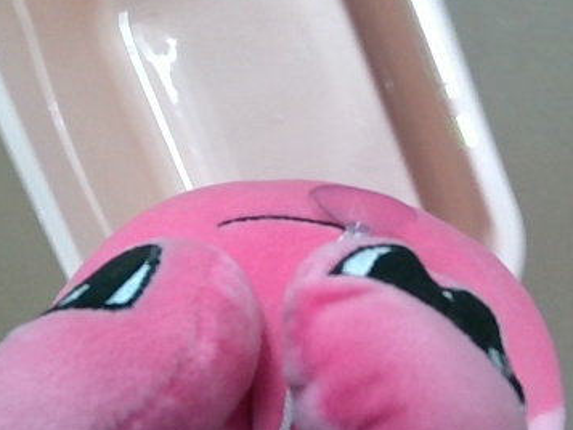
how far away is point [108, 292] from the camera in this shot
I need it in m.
~0.128 m
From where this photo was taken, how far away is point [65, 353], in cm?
~11.0 cm
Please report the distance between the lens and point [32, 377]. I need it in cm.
~10.6 cm
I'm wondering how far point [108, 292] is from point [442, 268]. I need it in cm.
~8.8 cm
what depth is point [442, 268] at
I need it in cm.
~16.7 cm
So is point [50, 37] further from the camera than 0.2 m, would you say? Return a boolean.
true
